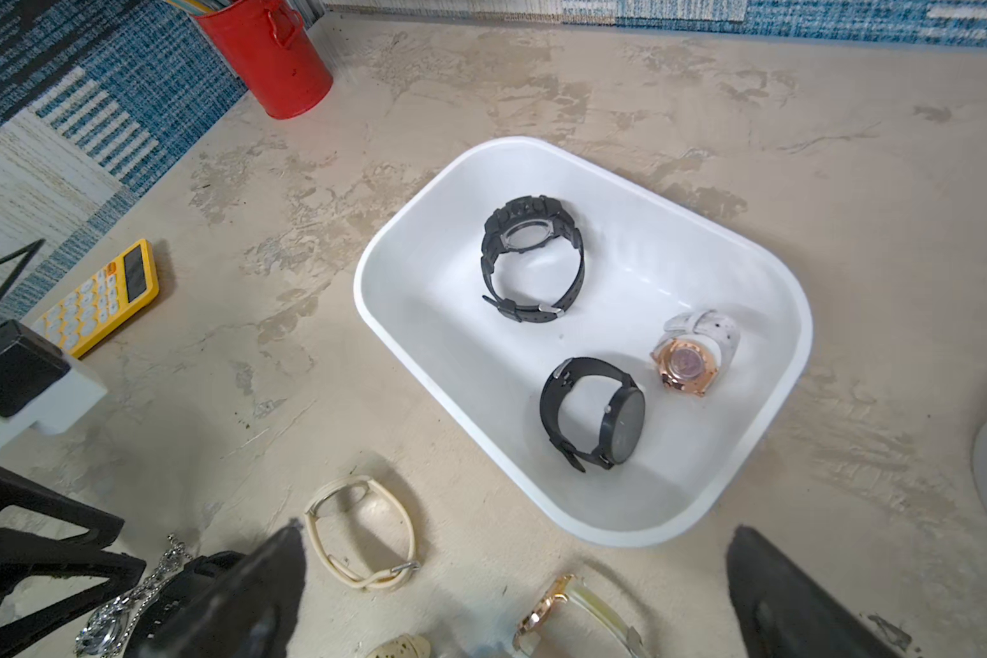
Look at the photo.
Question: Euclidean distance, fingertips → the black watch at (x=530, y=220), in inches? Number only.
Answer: 9.3

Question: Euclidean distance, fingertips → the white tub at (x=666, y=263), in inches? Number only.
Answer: 8.9

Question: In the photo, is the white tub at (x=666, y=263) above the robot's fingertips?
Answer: yes

